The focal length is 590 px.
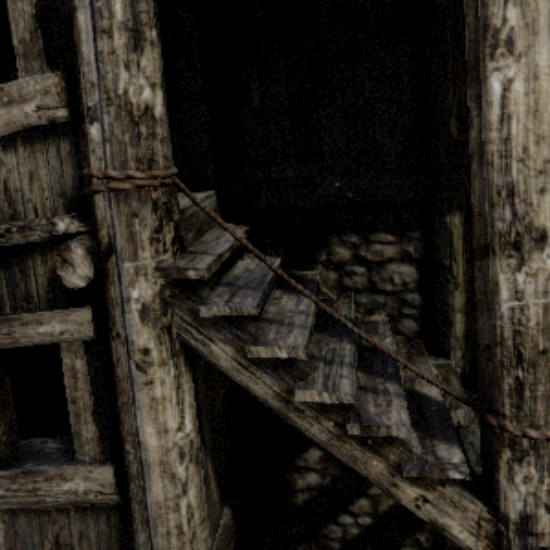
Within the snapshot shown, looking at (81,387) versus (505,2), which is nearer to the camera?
(505,2)

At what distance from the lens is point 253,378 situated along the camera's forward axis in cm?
387

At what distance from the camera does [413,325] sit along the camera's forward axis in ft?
19.4

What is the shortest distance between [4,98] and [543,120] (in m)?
3.24

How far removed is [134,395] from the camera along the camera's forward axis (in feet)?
12.7

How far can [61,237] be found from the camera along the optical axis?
3.95 metres

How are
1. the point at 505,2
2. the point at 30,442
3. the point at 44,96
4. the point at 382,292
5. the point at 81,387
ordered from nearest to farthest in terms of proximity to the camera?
the point at 505,2 → the point at 44,96 → the point at 81,387 → the point at 30,442 → the point at 382,292

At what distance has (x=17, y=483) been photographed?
4331 mm

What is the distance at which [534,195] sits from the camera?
3.36m

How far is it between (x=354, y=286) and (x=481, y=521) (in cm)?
250

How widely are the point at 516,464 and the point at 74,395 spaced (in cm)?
289

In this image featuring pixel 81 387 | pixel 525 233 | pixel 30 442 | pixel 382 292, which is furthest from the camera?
pixel 382 292

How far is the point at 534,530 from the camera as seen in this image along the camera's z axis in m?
3.76

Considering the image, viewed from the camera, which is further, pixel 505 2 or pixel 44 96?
pixel 44 96

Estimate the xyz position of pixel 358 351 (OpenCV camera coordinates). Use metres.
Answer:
(0.63, 0.61, 4.91)

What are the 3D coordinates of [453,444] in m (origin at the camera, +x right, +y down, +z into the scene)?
(1.09, 1.07, 3.96)

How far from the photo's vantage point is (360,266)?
5845 millimetres

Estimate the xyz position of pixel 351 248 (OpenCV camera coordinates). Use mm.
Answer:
(687, -254, 5812)

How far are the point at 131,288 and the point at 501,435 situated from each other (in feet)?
7.81

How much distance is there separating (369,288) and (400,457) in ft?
7.43

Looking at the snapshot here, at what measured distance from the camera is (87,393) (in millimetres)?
4158

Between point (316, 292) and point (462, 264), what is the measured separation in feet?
4.85

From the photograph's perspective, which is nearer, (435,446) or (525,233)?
(525,233)
